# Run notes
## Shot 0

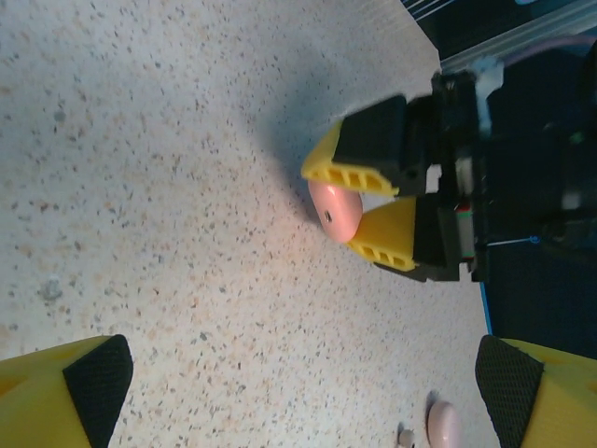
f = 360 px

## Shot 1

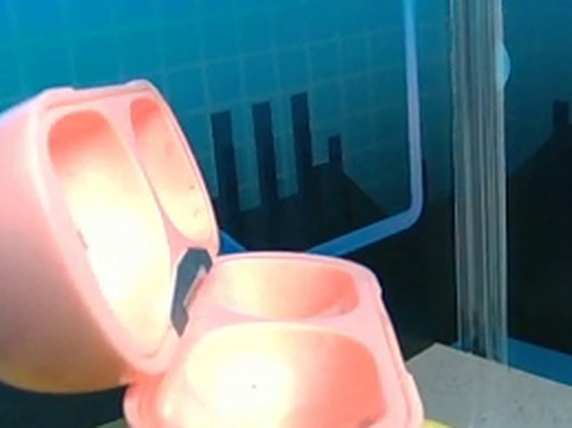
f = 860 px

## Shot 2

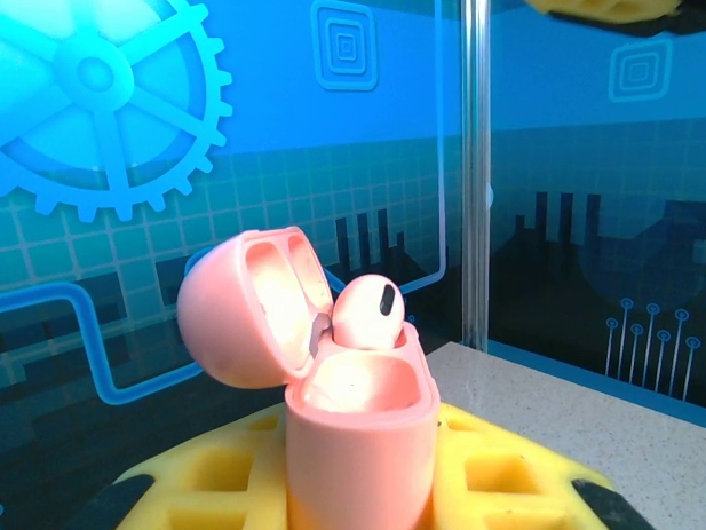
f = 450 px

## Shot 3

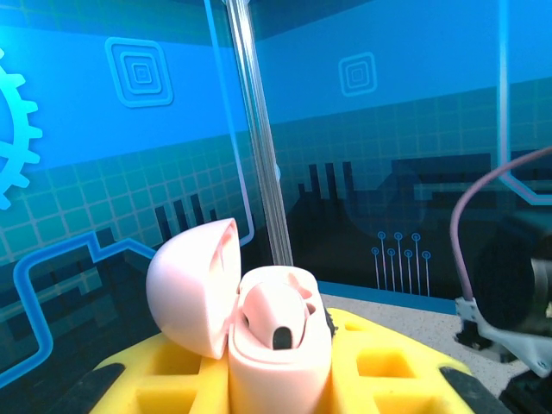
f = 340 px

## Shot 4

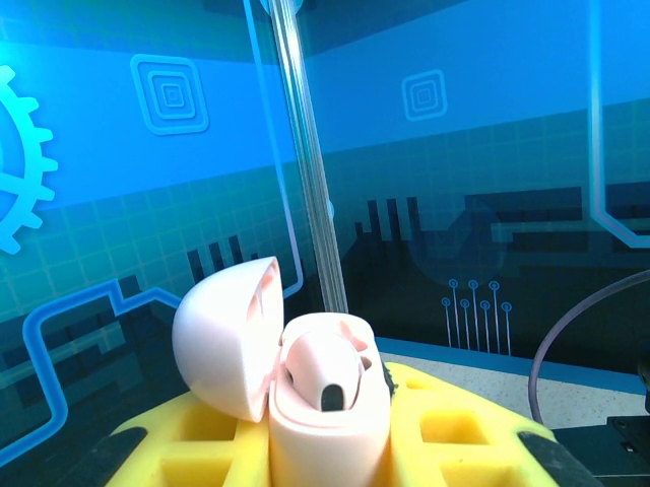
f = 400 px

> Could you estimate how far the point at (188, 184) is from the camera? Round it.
roughly 25 in
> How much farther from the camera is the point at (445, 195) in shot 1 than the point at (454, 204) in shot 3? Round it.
10 in
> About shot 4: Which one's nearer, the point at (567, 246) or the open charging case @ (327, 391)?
the open charging case @ (327, 391)
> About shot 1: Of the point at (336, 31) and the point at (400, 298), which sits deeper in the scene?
the point at (400, 298)
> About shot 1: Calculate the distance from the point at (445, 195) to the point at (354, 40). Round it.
roughly 8 in
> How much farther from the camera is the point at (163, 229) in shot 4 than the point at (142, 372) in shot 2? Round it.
3 in
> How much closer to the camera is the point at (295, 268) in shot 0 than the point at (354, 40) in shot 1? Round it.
20 in
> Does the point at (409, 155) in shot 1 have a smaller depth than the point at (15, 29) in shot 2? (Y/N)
N
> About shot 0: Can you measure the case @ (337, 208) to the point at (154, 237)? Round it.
roughly 4 in
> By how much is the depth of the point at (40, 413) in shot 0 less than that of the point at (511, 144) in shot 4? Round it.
22 in
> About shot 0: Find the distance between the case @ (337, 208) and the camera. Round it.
roughly 9 in
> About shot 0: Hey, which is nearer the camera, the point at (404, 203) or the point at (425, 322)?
the point at (404, 203)
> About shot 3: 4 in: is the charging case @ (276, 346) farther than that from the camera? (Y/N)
N
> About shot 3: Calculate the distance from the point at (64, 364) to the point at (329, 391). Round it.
roughly 23 in
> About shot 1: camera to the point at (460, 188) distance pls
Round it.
roughly 35 in
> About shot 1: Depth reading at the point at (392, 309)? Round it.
roughly 34 in
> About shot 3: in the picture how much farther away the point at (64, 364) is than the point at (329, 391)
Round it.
roughly 17 in
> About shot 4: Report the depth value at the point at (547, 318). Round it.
roughly 26 in
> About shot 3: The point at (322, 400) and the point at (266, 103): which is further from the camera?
the point at (266, 103)
